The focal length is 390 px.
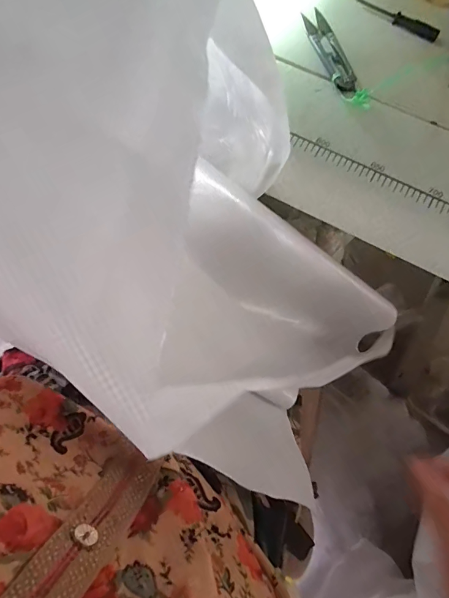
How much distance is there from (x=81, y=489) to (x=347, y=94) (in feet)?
1.171

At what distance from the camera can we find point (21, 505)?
197 mm

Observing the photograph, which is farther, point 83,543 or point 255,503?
point 255,503

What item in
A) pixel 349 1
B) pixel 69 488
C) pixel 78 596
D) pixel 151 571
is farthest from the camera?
pixel 349 1

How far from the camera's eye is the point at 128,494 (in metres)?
0.232

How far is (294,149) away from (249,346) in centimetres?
20.0

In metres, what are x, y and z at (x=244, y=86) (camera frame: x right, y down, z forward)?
(0.015, -0.152, 0.284)

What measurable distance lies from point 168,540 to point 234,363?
21.5cm

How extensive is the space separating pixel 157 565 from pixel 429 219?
299 mm

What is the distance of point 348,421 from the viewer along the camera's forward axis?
806 mm

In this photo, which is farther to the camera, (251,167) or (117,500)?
(251,167)

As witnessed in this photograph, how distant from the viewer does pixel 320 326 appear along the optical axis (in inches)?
16.58

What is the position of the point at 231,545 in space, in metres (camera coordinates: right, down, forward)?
(0.004, 0.149, 0.235)

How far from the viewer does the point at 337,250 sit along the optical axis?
1.613 feet

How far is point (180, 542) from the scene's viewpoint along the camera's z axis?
0.704 ft

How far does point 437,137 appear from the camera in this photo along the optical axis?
1.073 ft

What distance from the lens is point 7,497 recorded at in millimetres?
196

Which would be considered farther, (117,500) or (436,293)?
(436,293)

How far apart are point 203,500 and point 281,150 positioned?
26.4cm

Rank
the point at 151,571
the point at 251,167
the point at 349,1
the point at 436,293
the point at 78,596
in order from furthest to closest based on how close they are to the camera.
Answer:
the point at 436,293, the point at 349,1, the point at 251,167, the point at 151,571, the point at 78,596

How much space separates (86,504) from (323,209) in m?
0.273

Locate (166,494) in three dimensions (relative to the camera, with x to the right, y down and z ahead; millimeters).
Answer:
(-34, 116, 233)

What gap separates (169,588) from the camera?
0.633ft
